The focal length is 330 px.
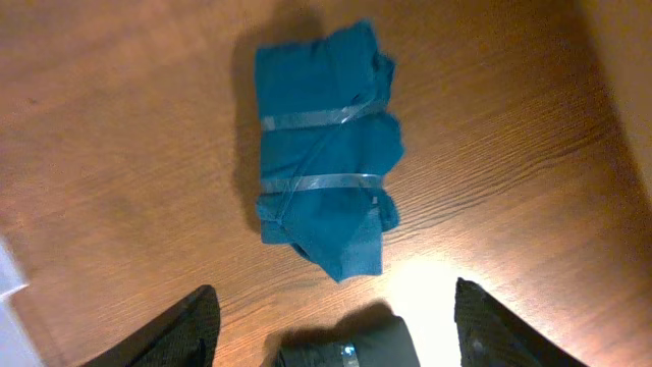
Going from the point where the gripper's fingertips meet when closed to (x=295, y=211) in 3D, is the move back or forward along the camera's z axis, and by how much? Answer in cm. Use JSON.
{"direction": "forward", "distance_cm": 19.5}

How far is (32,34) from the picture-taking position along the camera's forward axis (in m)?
0.319

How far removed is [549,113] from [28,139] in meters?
0.570

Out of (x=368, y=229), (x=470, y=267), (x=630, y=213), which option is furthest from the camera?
(x=630, y=213)

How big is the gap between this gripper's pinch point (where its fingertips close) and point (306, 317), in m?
0.286

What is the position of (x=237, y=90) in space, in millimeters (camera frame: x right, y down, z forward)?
(-89, -97, 346)

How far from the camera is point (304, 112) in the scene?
299 mm

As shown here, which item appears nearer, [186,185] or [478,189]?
[186,185]

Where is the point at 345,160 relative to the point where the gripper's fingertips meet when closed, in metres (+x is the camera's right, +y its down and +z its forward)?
(0.021, -0.054, 0.202)

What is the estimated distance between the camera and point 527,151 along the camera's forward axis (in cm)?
39.4

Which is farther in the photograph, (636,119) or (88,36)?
(636,119)

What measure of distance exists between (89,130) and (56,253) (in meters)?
0.125

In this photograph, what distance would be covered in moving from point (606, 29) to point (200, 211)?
0.521 m

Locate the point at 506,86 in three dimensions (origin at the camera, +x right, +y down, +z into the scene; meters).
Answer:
(0.218, -0.114, 0.390)

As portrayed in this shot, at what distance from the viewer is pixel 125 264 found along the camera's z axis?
332mm

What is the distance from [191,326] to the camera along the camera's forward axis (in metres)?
0.071

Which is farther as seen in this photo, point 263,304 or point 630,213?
point 630,213

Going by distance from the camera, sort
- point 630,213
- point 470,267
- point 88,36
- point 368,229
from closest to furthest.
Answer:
point 368,229
point 88,36
point 470,267
point 630,213

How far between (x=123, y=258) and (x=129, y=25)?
0.235 m

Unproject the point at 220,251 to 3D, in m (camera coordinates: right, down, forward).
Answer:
(-0.107, 0.072, 0.345)

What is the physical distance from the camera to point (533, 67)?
0.395 meters

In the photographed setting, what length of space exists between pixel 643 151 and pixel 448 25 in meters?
0.290

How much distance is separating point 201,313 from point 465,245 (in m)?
0.366

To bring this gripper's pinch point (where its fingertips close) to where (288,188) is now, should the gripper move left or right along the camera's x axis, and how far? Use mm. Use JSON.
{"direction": "left", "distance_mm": 30}

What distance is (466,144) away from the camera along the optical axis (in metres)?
0.383

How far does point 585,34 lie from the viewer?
1.329 feet

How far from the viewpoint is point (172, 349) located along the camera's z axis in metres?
0.064
